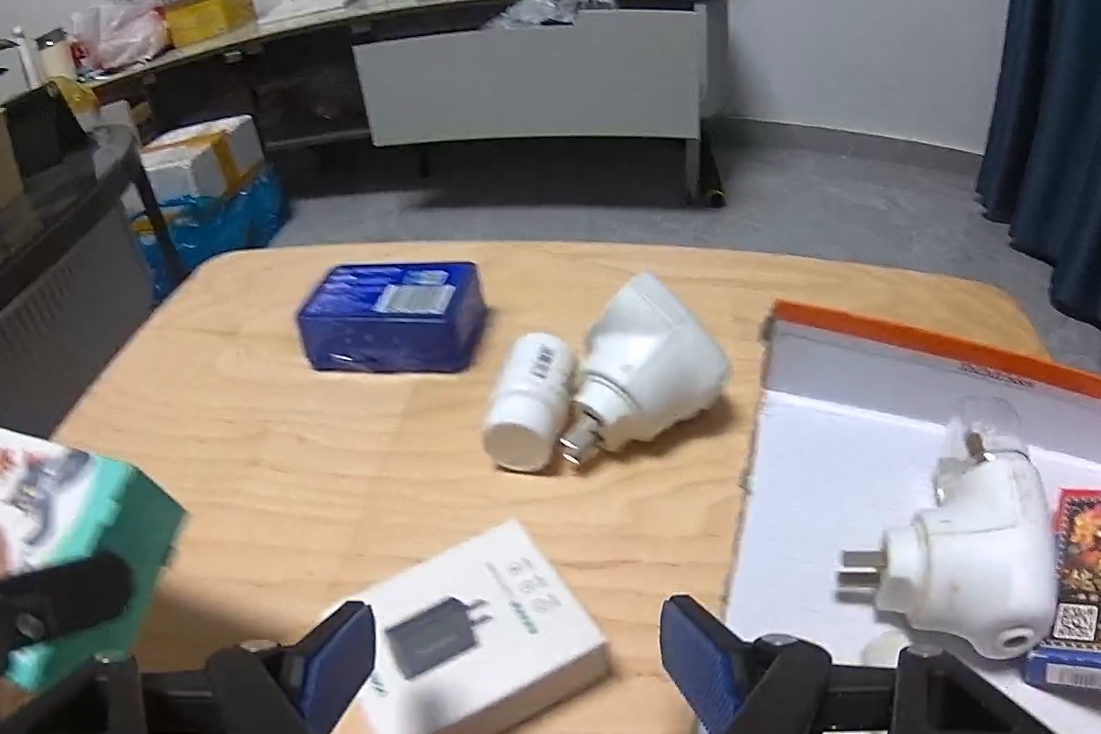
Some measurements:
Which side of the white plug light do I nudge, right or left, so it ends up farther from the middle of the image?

Left.

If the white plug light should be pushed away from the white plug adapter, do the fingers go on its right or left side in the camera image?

Left.

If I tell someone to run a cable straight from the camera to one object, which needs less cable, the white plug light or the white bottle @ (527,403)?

The white plug light.

